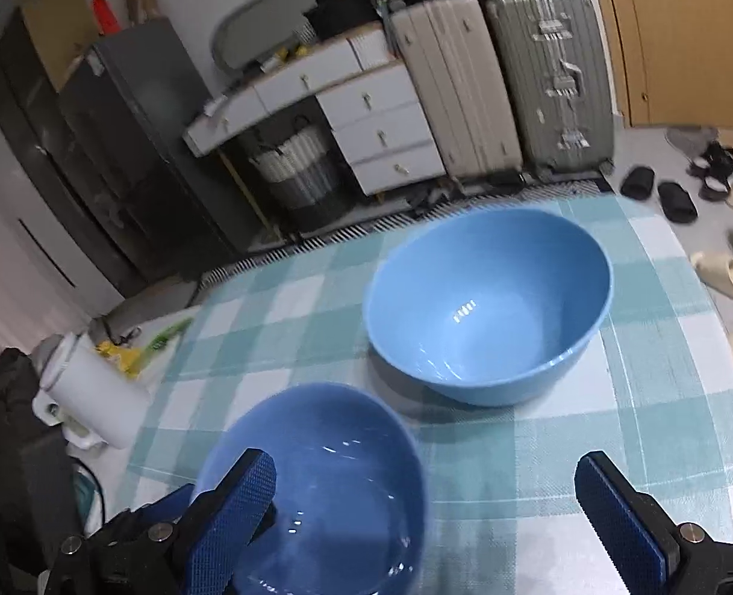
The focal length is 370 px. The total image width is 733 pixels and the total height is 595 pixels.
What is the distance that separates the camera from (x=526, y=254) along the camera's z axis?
27.5 centimetres

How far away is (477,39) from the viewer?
0.937 meters

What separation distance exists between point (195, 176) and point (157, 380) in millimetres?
1212

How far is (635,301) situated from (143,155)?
186.8 centimetres

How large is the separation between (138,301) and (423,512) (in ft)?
8.773

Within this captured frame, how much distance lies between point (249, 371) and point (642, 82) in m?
1.945

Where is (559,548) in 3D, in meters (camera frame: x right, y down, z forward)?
(0.113, 0.150, 0.162)

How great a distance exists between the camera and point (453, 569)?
182 mm

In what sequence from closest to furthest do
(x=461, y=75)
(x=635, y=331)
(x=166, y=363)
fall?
(x=635, y=331)
(x=166, y=363)
(x=461, y=75)

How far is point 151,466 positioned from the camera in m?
0.382

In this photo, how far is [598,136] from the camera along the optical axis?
1039 mm

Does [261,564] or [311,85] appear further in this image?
[311,85]

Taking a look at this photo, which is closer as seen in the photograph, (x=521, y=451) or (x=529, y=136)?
(x=521, y=451)

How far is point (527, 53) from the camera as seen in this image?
91.6cm

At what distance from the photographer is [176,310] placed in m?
1.781

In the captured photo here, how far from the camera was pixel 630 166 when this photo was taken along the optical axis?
3.655 ft

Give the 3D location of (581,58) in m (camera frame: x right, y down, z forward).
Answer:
(0.635, -0.817, 0.861)
